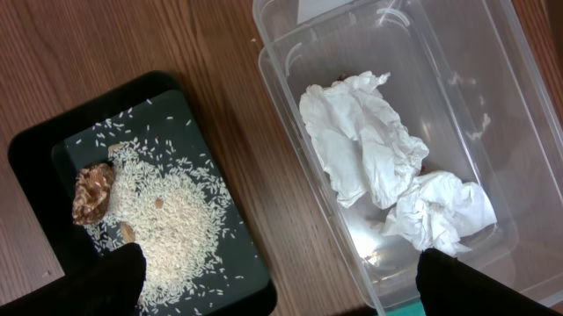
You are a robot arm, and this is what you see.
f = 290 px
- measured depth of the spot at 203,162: 0.32 metres.
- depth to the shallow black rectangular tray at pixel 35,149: 0.30 metres.
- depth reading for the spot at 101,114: 0.30 metres.
